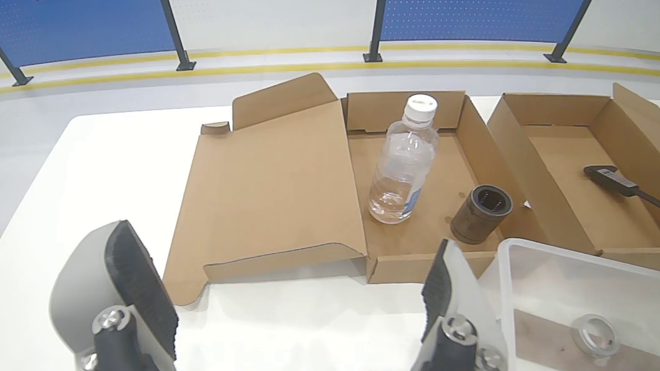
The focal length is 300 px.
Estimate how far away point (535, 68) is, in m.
2.096
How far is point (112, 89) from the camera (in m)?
2.185
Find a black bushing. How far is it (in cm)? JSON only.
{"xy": [483, 214], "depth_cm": 36.2}
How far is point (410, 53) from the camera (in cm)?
225.4
